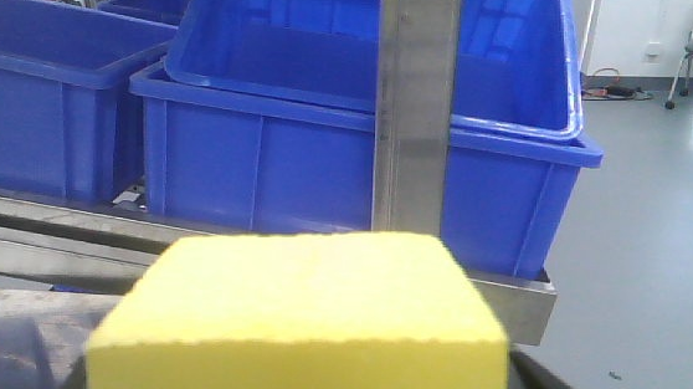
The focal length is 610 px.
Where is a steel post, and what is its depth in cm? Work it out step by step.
Position in the image: (414, 87)
Edges: (377, 88), (452, 93)
Size in the image = sqrt((452 - 377)^2 + (93 - 88)^2) = 75 px
Real size ≈ 6.1 cm
Distance = focal length * real size / size in the image = 610 * 6.1 / 75 = 49.6 cm
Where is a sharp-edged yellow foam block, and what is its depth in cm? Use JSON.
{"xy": [298, 336], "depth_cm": 7.5}
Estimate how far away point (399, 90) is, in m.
0.516
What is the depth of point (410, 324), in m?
0.077
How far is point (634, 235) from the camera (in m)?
2.425
